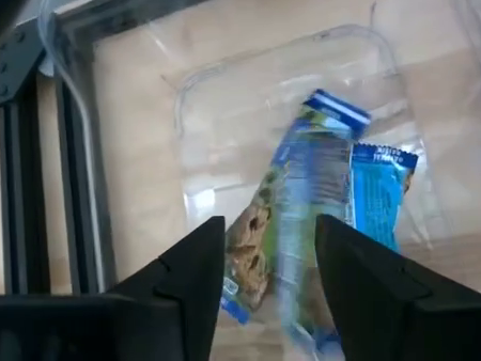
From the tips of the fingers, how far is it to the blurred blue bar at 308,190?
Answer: Approximately 84 millimetres.
